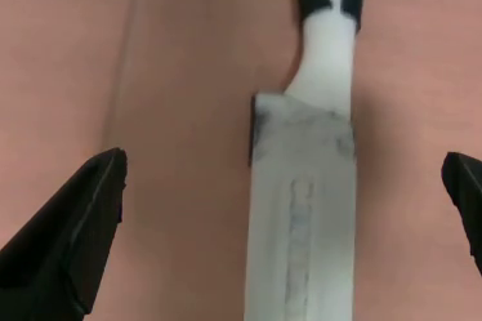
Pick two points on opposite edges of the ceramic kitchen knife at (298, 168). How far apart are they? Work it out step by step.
True size ≈ 4.3 cm
Edge pixels: (250, 167), (356, 170)
Size in pixels = √((356 - 250)² + (170 - 167)²) = 106 px
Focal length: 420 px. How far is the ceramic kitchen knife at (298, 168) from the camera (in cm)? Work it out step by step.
Distance from the camera = focal length × true size / size in pixels = 420 × 4.3 / 106 = 17.0 cm
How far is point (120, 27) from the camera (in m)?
0.193
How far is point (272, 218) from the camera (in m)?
0.161
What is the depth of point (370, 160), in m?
0.184
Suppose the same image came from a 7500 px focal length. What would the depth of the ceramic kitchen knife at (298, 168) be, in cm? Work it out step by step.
Distance from the camera = focal length × true size / size in pixels = 7500 × 4.3 / 106 = 304.2 cm
